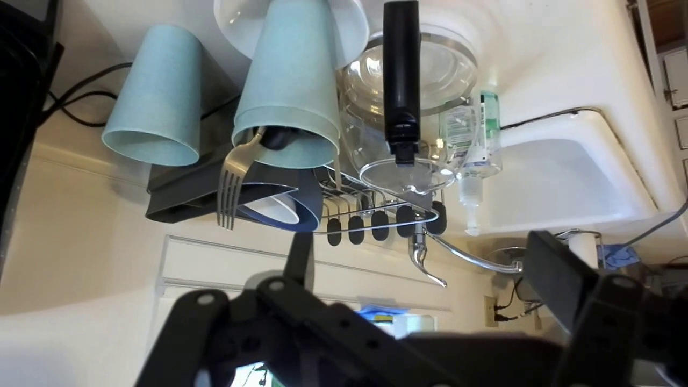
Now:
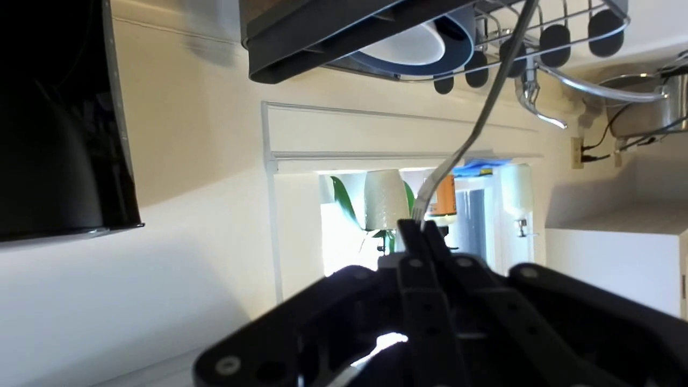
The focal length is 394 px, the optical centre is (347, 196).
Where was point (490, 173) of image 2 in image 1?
[390, 320]
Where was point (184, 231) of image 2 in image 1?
[54, 340]
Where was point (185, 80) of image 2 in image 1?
[97, 212]
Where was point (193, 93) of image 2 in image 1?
[102, 222]
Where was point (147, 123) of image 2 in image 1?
[51, 242]
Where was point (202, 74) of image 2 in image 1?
[115, 208]
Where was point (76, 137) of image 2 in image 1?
out of view
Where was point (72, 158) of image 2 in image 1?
out of view
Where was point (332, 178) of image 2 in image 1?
hidden
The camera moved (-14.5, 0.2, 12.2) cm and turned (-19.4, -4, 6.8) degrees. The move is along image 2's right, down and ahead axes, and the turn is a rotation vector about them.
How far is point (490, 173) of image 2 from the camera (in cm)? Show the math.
Match in image 1: (390, 320)
Lens distortion: small
Without the rotation = (390, 320) rotated by (19.4, 4, -6.8) degrees = (422, 176)
Shift in x = 422 - 490 = -68 px
Pixels from centre = 422 - 347 = 75 px
Depth = (focal length * move right - pixels from centre * move ahead) / shift = (394 * (-14.5) - 75 * 12.2) / (-68) = (-5713 - 915) / (-68) = -6628 / (-68) = 97.5 cm
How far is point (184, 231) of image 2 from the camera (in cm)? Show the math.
Match in image 1: (54, 340)
Lens distortion: small
Without the rotation = (54, 340) rotated by (19.4, 4, -6.8) degrees = (122, 226)
Shift in x = 122 - 184 = -62 px
Pixels from centre = 122 - 347 = -225 px
Depth = (focal length * move right - pixels from centre * move ahead) / shift = (394 * (-14.5) - (-225) * 12.2) / (-62) = (-5713 - (-2745)) / (-62) = -2968 / (-62) = 47.9 cm
